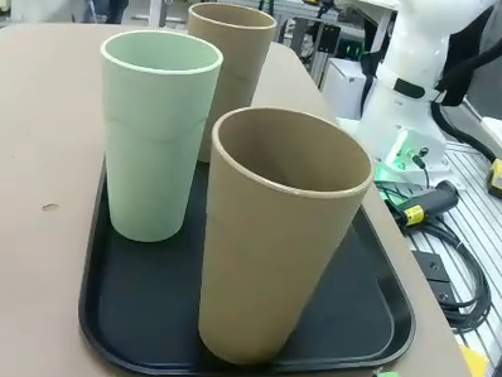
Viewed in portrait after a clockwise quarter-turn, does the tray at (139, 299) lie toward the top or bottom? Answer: Top.
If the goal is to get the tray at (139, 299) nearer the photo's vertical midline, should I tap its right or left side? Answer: Left.
